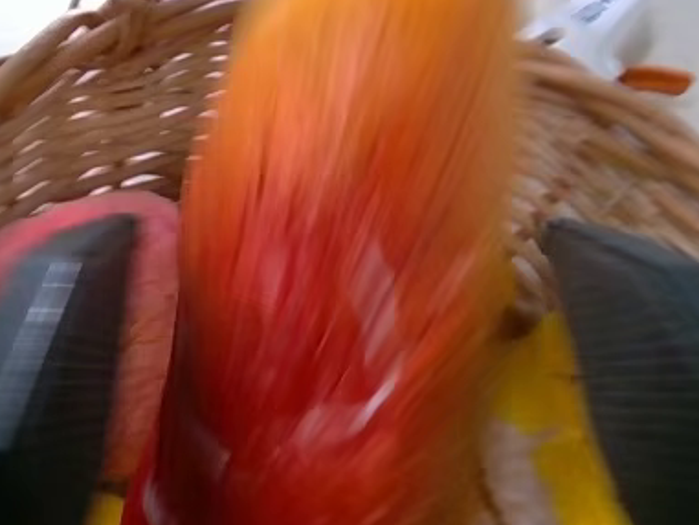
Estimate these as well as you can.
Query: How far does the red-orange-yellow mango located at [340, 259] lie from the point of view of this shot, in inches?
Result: 3.5 in
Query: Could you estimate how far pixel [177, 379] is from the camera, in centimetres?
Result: 9.2 cm
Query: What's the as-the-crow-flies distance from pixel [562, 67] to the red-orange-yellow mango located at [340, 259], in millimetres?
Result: 120 mm
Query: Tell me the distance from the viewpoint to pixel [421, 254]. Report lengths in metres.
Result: 0.090 m
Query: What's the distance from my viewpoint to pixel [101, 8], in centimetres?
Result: 15.0 cm
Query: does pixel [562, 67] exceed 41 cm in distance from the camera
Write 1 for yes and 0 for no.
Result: 0
